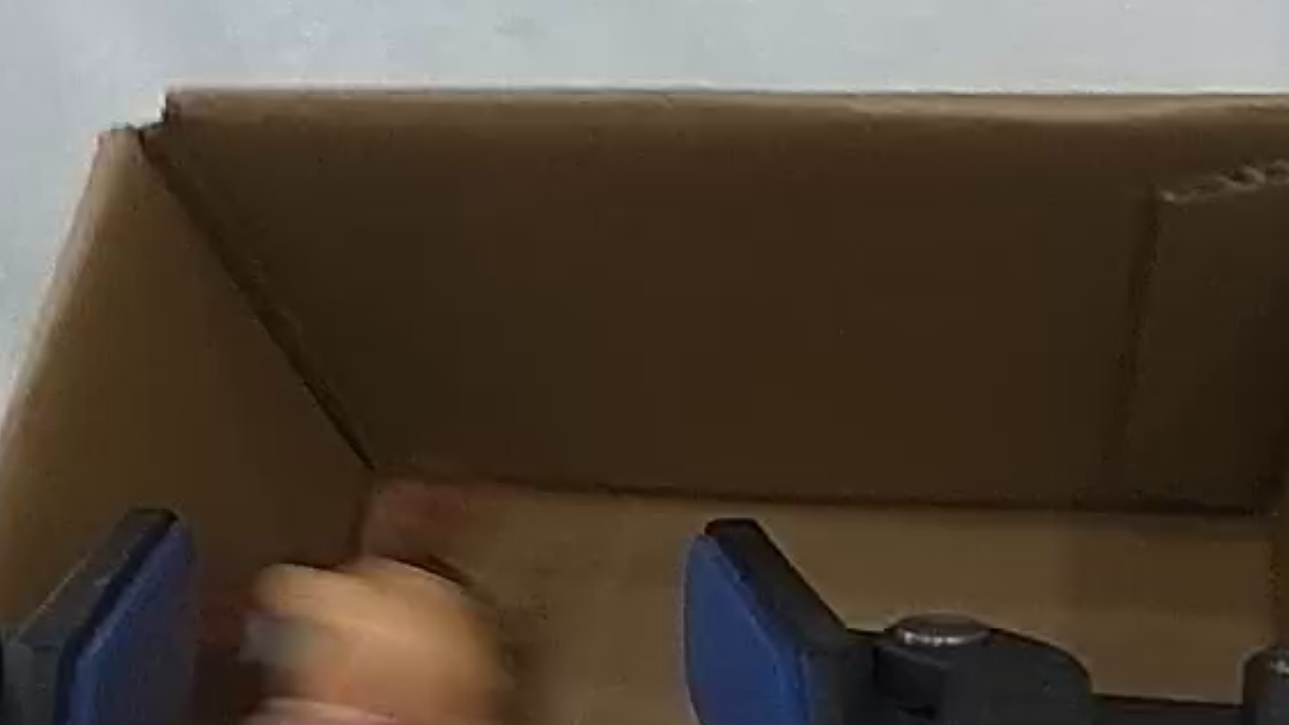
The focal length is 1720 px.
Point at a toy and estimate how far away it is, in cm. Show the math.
Pixel: (374, 705)
Edges: (254, 704), (507, 704)
Size in pixels = 507 − 254 = 253 px
True size ≈ 3.1 cm
Distance = focal length × true size / size in pixels = 1720 × 3.1 / 253 = 21.1 cm
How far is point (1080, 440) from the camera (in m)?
0.207
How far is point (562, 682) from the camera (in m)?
0.235
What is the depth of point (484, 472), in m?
0.253
